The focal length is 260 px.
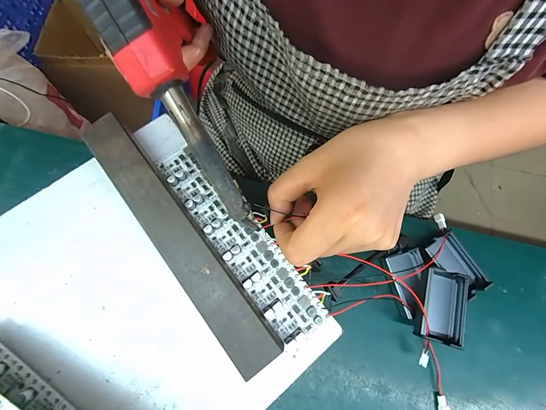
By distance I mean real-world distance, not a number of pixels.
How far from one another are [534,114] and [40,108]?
782mm

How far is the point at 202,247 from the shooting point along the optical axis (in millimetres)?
177

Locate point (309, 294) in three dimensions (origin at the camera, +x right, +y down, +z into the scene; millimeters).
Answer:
(25, 63, 185)

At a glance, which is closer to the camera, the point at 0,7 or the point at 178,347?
the point at 178,347

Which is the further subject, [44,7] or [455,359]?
[44,7]

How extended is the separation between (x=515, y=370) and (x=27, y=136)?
0.470 m

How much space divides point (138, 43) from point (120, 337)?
179 mm

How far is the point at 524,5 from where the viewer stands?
0.126 metres

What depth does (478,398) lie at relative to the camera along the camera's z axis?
0.205 meters

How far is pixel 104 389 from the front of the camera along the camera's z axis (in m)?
0.168

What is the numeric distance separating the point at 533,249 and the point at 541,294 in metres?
0.038

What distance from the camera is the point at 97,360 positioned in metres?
0.173

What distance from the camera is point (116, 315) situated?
181mm

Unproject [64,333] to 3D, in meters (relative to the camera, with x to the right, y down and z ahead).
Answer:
(-0.140, 0.086, 0.177)

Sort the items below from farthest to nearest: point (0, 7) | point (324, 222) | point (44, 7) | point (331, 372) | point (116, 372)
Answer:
point (44, 7) → point (0, 7) → point (331, 372) → point (116, 372) → point (324, 222)

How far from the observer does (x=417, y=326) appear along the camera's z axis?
0.195 m

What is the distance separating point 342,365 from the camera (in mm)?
209

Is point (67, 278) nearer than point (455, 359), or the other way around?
point (67, 278)

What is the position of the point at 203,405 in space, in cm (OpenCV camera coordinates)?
(-4.5, 12.8, 16.8)

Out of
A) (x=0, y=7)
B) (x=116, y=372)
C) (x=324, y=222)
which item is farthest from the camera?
(x=0, y=7)

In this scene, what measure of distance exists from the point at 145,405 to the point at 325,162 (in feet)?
0.626

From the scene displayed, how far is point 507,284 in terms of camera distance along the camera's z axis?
8.87 inches
